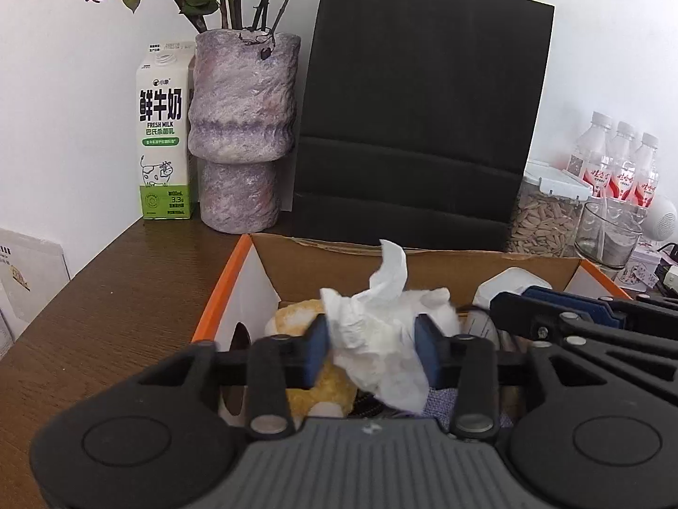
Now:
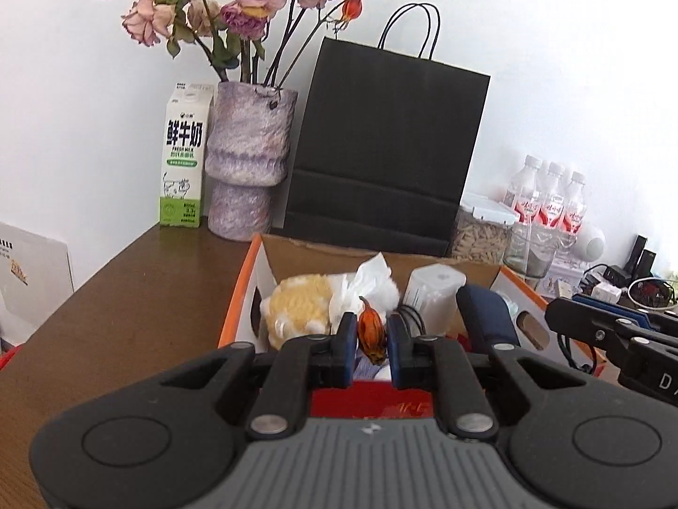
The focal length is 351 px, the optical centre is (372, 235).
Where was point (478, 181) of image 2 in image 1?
[538, 144]
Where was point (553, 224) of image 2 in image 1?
[625, 197]
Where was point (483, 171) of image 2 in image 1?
[542, 131]
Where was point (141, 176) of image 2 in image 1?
[126, 162]
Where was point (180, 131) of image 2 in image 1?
[154, 102]
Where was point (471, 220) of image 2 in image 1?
[536, 195]
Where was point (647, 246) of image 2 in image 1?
out of view
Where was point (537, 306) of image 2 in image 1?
hidden
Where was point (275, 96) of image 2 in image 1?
[267, 41]
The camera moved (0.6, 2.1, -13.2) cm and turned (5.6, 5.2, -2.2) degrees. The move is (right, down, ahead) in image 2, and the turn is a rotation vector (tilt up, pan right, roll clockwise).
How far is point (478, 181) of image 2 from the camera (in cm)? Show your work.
Same point in image 1: (538, 144)
Lens distortion: too large to triangulate
Estimated depth ≈ 63.6 cm
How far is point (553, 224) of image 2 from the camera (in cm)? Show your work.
Same point in image 1: (625, 197)
Lens distortion: too large to triangulate
Estimated depth ≈ 61.8 cm
